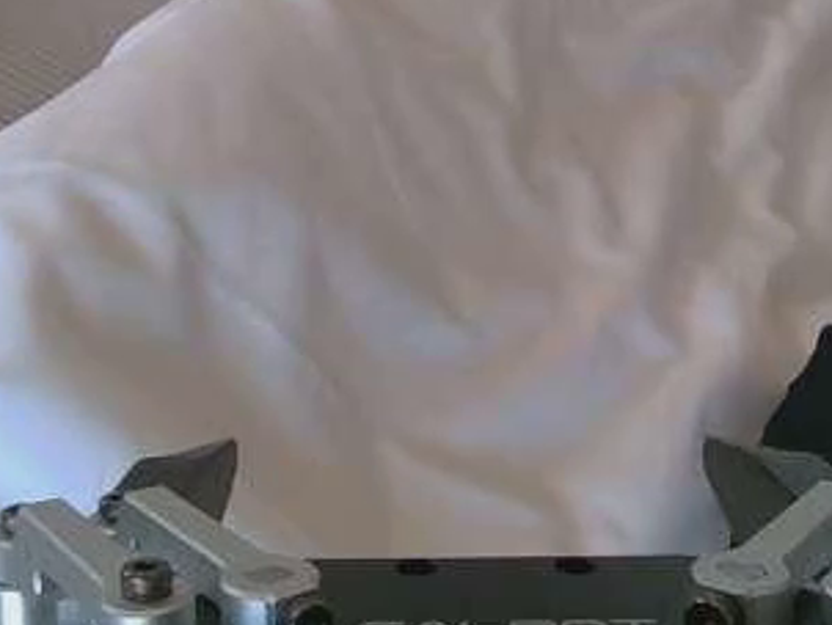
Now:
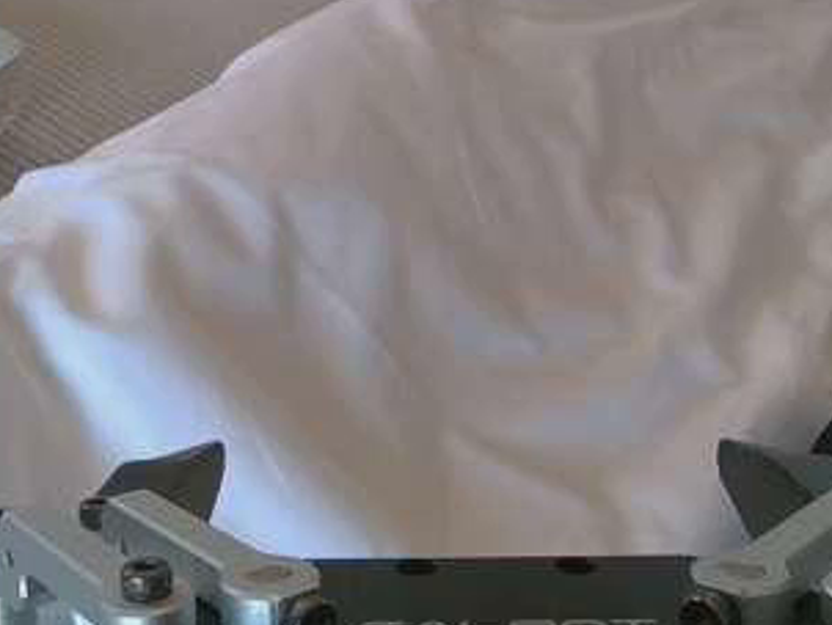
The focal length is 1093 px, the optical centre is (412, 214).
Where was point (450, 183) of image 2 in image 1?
[365, 164]
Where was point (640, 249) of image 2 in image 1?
[569, 217]
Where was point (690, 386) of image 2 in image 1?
[632, 366]
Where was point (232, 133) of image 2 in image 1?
[121, 130]
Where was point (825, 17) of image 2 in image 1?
out of view
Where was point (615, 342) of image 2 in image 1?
[551, 324]
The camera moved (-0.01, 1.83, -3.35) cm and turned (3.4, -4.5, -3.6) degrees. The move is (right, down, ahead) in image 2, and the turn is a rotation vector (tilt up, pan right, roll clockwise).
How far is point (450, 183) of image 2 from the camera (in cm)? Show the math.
In image 1: (365, 164)
Lens distortion: small
Corrected for the turn = (365, 164) rotated by (-3.4, 4.5, 3.6) degrees = (452, 229)
Shift in y = 229 - 183 = 46 px
Pixels from centre = 229 - 214 = 15 px
Depth = (focal length · move down - pixels from centre · move ahead) / shift = (1093 · 1.83 - 15 · (-3.35)) / 46 = (2000.19 - (-50.25)) / 46 = 2050.44 / 46 = 44.6 cm
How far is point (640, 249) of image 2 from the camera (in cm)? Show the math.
In image 1: (569, 217)
Lens distortion: small
Corrected for the turn = (569, 217) rotated by (-3.4, 4.5, 3.6) degrees = (656, 295)
Shift in y = 295 - 249 = 46 px
Pixels from centre = 295 - 214 = 81 px
Depth = (focal length · move down - pixels from centre · move ahead) / shift = (1093 · 1.83 - 81 · (-3.35)) / 46 = (2000.19 - (-271.35)) / 46 = 2271.54 / 46 = 49.4 cm
